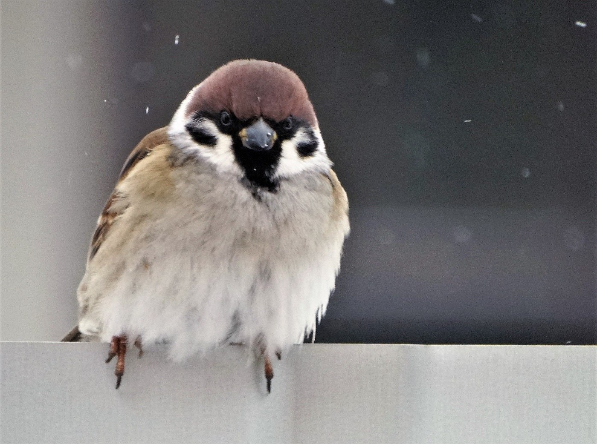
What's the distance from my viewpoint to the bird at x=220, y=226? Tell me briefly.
7.8 in or so.
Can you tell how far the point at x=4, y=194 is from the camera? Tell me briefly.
Looks like 11.0 in.
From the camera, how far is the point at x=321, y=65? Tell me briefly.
It's 11.5 in away.
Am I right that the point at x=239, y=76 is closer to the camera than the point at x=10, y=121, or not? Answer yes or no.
Yes.
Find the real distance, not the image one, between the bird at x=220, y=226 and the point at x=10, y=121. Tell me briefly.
Around 4.3 in, point to point.
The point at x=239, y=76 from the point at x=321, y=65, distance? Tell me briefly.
Just about 3.5 in.
